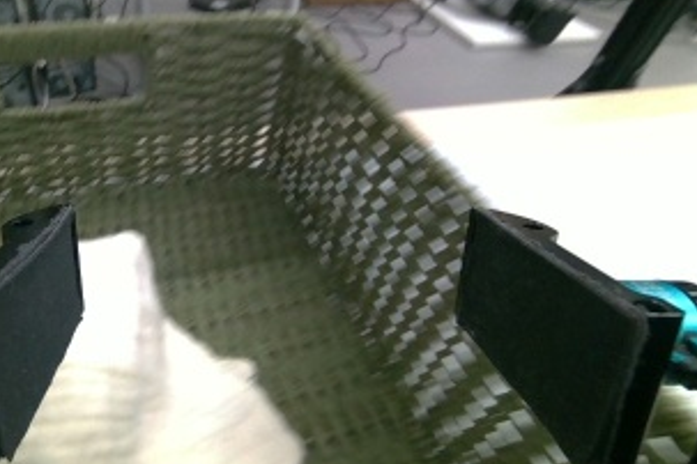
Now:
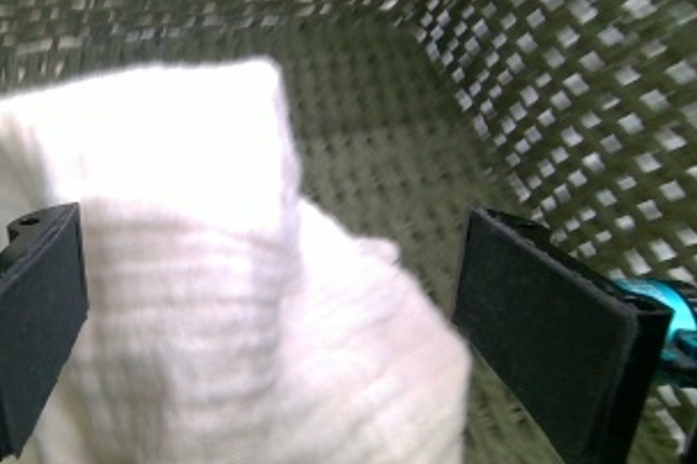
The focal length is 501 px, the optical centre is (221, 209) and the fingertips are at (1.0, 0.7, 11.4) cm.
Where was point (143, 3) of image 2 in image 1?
[55, 169]
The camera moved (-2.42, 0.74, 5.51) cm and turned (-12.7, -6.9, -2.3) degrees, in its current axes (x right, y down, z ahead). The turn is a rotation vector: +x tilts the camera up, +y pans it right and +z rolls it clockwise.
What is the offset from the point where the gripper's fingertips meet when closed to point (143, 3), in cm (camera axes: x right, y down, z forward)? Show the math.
In image 1: (55, 169)
Lens distortion: small
With the camera's turn undone = (55, 169) rotated by (12.7, 6.9, 2.3) degrees = (118, 51)
Disparity in y = 51 - 3 = 48 px
Pixels from centre = 51 - 209 = -158 px
Depth = (focal length · move down - pixels from centre · move ahead) / disparity = (501 · 0.74 - (-158) · 5.51) / 48 = (370.74 - (-870.58)) / 48 = 1241.32 / 48 = 25.9 cm
Right of the camera = (x - centre x) · depth / focal length = (143 - 221) · 25.9 / 501 = -4.0 cm
Down from the camera = (y - centre y) · depth / focal length = (3 - 209) · 25.9 / 501 = -10.6 cm
From the fingertips = (right, down, depth) - fingertips = (-4.0, -10.6, 25.9) - (1.0, 0.7, 11.4) = (-5.0, -11.3, 14.5) cm
Would the fingertips close on that exact spot? no
